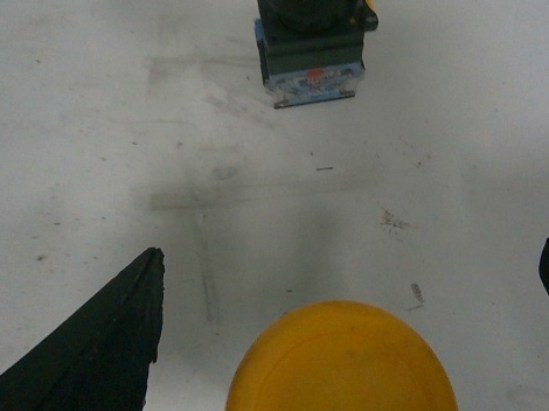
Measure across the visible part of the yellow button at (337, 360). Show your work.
Real size: about 3.3 cm
Edges: (242, 360), (438, 360)
Size in pixels = 438 - 242 = 196 px
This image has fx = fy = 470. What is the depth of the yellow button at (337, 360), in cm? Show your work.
Depth = focal length * real size / size in pixels = 470 * 3.3 / 196 = 7.9 cm
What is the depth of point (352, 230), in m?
0.160
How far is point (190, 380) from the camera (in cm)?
14.2
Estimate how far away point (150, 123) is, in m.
0.178
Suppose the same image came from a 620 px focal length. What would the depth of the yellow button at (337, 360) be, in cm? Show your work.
Depth = focal length * real size / size in pixels = 620 * 3.3 / 196 = 10.4 cm
